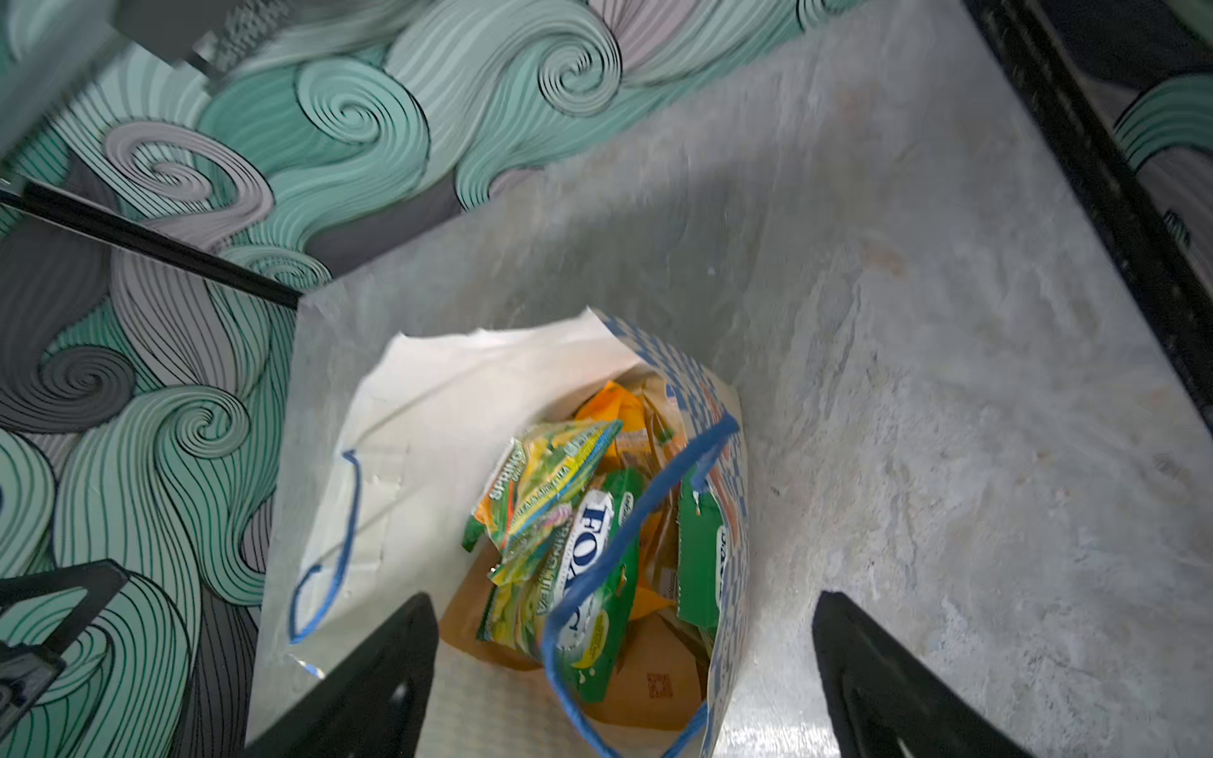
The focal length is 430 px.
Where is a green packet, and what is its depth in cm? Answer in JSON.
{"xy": [705, 561], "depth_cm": 22.9}
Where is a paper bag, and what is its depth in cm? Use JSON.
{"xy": [452, 393], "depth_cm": 34.5}
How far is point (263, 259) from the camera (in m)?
0.788
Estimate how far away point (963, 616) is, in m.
0.335
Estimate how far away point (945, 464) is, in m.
0.364
